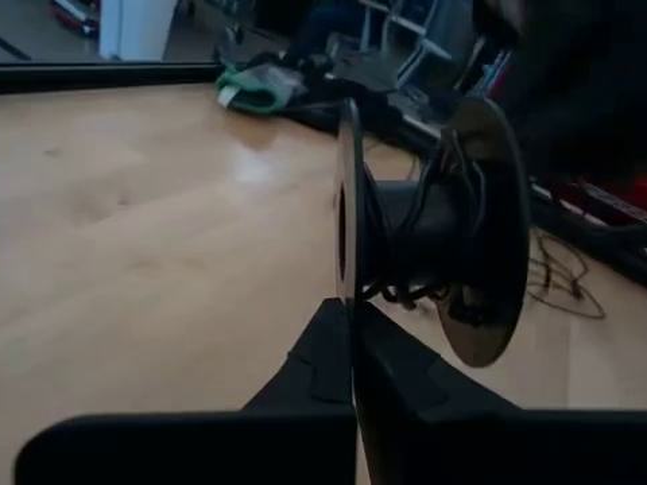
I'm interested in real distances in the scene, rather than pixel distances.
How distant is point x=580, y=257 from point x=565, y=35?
The distance from point x=565, y=35 to point x=580, y=257 is 427 mm.
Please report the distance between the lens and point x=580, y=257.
In this image, the depth of point x=580, y=257 is roughly 500 mm.
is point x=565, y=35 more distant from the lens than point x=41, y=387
No
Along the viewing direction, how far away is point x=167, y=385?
The distance from the camera to point x=167, y=385 is 192 mm.
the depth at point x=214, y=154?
From where the picture was taken, point x=214, y=154 is about 383 mm away.
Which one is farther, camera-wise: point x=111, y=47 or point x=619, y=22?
Ranking point x=111, y=47 and point x=619, y=22 by depth, the farther comes out as point x=111, y=47.
